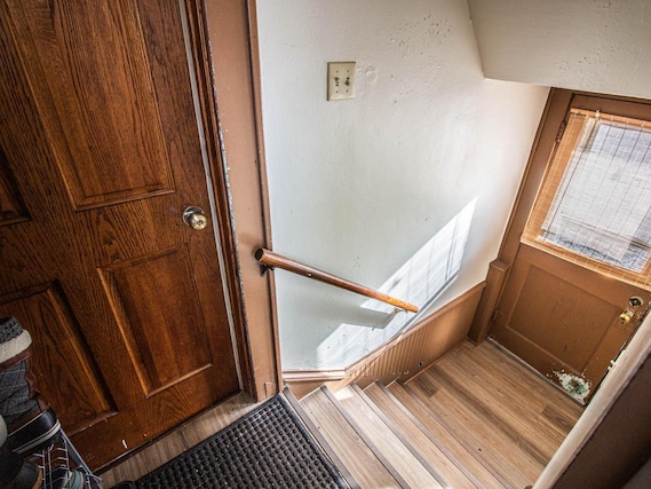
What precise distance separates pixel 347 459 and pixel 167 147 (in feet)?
5.12

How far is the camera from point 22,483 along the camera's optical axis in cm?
78

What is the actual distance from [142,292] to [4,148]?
582 mm

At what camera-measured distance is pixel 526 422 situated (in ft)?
8.46

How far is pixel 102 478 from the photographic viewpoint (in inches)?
56.5

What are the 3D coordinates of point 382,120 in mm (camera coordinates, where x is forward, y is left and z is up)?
(1412, -238, 508)

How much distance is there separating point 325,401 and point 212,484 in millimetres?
696

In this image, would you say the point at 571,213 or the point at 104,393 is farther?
the point at 571,213

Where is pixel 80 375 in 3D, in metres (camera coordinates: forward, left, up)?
(1.26, 0.87, -0.46)

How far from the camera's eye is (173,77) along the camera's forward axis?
102cm

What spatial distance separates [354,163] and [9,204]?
1.09 m

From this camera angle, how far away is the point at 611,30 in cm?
124

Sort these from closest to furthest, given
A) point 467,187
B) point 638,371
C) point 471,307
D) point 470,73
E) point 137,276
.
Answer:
point 638,371, point 137,276, point 470,73, point 467,187, point 471,307

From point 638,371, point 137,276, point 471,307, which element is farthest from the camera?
point 471,307

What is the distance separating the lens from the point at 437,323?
269 cm

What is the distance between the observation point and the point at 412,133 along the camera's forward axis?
1.55 metres

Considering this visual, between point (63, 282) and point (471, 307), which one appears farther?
point (471, 307)

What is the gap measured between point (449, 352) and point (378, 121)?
8.14ft

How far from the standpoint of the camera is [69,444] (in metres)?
1.13

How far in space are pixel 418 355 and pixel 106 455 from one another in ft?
6.86

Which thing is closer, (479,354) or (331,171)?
(331,171)

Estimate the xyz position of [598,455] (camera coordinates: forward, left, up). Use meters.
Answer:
(0.46, -0.38, -0.29)

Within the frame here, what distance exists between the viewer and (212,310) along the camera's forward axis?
1471 millimetres
